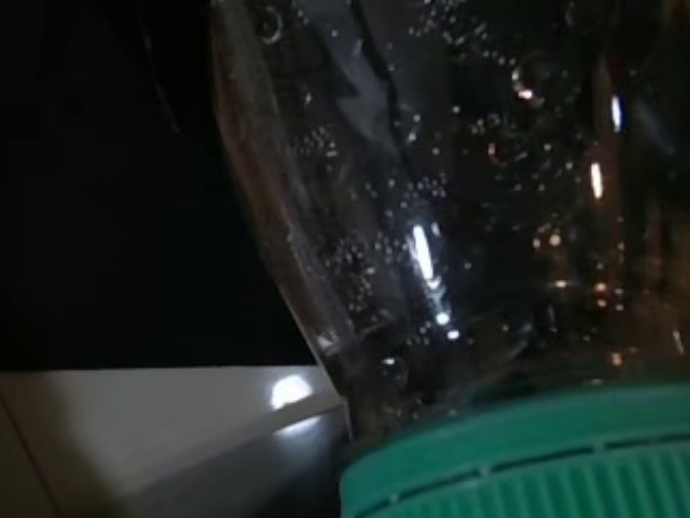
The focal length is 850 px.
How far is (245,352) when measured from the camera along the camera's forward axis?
0.72m

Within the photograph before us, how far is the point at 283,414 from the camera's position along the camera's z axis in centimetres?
72.8

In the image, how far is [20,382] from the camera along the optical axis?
78.3cm

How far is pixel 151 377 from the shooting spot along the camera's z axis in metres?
0.75

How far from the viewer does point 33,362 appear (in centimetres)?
77.2

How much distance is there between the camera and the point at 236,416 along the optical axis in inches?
29.03

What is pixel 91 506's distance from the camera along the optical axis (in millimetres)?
783

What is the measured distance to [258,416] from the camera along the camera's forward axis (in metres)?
0.73

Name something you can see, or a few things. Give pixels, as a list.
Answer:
- clear bottle (478, 157)
